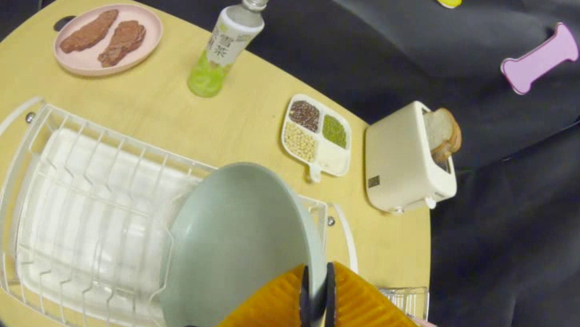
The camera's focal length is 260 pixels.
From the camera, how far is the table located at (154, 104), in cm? 37.0
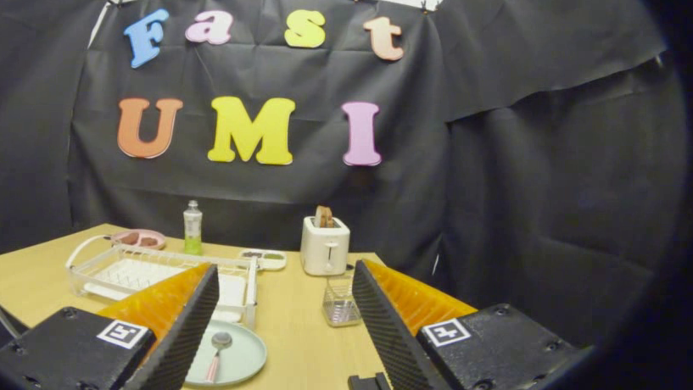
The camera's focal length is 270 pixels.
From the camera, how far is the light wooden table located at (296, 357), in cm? 38.2
